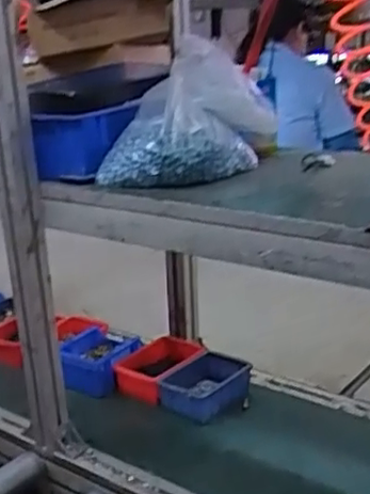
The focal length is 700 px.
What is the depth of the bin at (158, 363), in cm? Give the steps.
Endpoints: (179, 337), (127, 396)
Physical size ≈ 13.5 cm
Size in the image = √((179 - 127)² + (396 - 337)²) = 79 px
Depth = focal length · physical size / size in the image = 700 · 13.5 / 79 = 119.6 cm
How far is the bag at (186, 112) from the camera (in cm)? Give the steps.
Endpoints: (208, 39), (107, 187)
Physical size ≈ 22.0 cm
Size in the image = √((208 - 107)² + (187 - 39)²) = 179 px
Depth = focal length · physical size / size in the image = 700 · 22.0 / 179 = 86.0 cm
